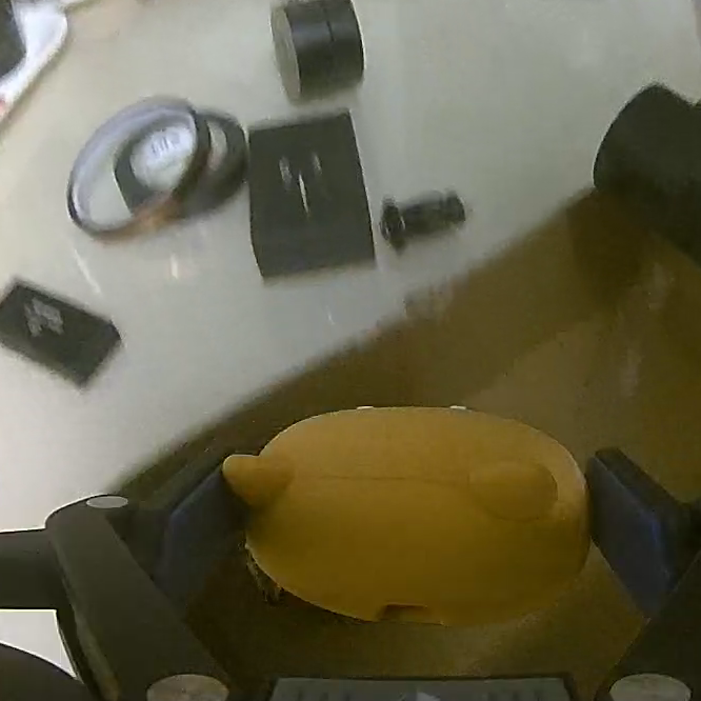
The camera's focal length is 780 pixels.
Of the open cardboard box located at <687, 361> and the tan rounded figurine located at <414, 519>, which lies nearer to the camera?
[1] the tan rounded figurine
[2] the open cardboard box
1
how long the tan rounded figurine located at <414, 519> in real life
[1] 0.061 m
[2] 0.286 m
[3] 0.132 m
1
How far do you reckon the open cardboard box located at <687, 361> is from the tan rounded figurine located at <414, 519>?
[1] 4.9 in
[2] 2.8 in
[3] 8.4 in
3
